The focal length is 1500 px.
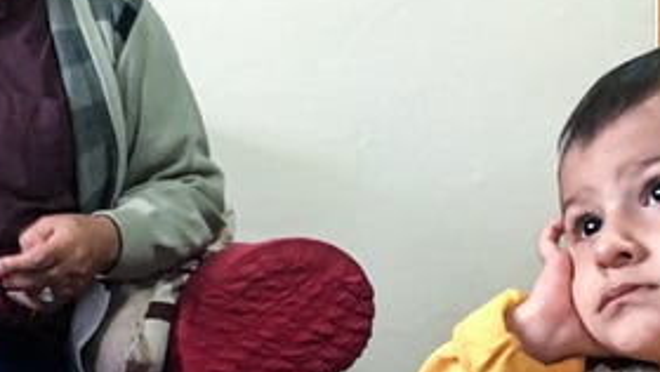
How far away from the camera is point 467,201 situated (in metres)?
2.70

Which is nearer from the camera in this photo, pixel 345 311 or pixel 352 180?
pixel 345 311

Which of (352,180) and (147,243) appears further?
(352,180)

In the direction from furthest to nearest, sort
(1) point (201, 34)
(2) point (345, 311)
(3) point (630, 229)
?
(1) point (201, 34)
(2) point (345, 311)
(3) point (630, 229)

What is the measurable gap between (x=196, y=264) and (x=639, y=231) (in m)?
1.14

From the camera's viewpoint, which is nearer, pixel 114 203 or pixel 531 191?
pixel 114 203

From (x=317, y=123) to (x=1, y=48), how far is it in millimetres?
756

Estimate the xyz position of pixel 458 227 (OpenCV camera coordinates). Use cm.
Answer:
(23, 7, 270)

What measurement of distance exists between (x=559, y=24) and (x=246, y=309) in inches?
44.1

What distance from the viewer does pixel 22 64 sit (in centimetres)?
204

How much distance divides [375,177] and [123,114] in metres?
0.71

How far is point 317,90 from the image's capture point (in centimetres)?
266

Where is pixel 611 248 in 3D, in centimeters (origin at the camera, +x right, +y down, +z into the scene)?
(17, 4, 91)

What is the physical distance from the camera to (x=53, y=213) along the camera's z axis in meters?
1.99

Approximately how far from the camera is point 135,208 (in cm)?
197

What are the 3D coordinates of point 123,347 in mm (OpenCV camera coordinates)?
(-260, 203, 1884)

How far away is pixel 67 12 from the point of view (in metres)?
2.09

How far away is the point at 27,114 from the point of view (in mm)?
1998

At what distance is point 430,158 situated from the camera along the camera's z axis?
2700mm

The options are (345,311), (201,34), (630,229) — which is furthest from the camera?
(201,34)

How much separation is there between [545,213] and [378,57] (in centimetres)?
41

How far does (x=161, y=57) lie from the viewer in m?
2.13

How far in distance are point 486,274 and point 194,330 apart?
3.15 feet
